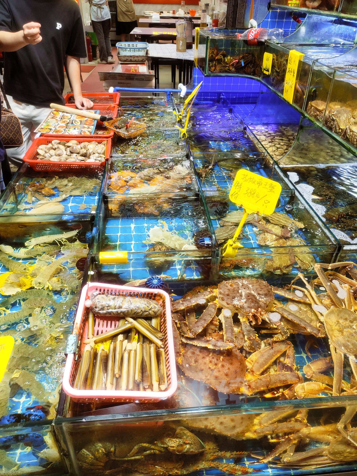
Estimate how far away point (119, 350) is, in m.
0.747
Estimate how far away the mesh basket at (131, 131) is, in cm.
182.4
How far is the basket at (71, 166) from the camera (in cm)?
161.1
